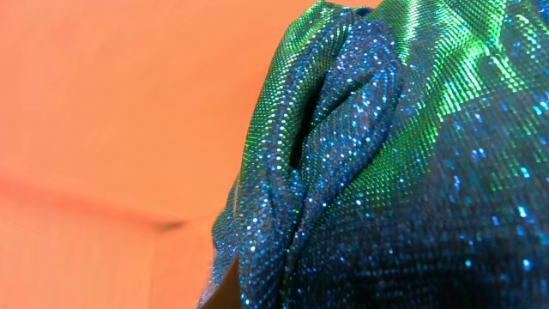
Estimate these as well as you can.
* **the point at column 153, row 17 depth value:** 24 centimetres
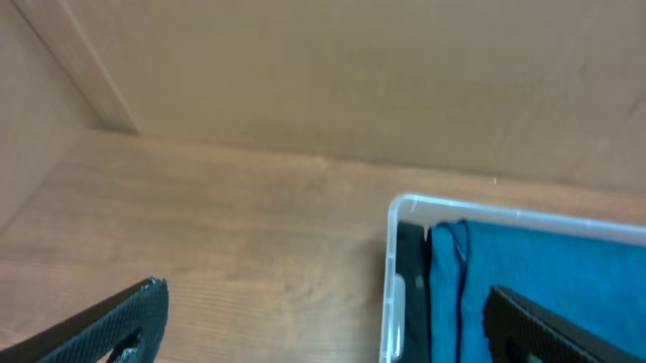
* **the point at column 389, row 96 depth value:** 50 centimetres
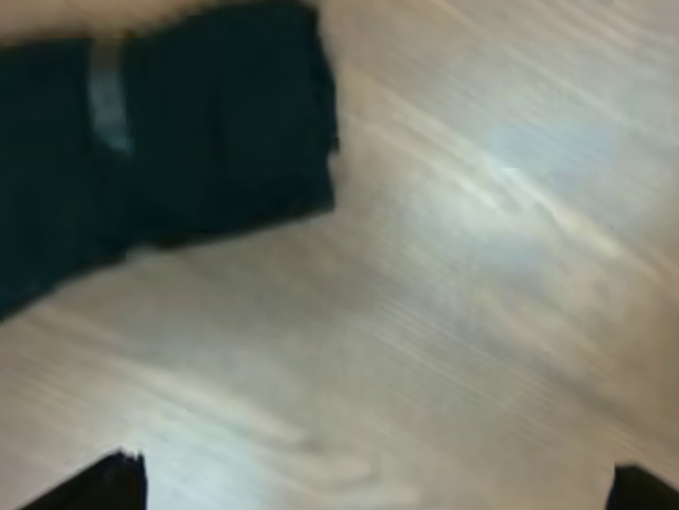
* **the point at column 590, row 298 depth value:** 30 centimetres
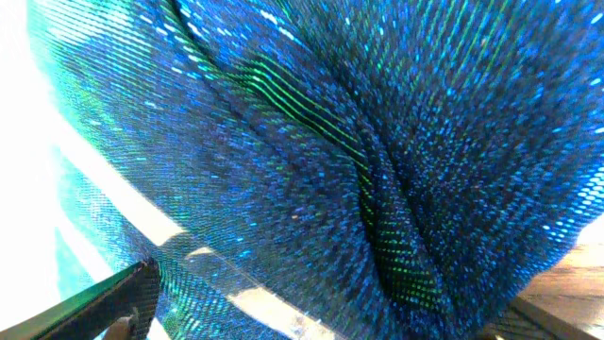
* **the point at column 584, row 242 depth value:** 8 centimetres
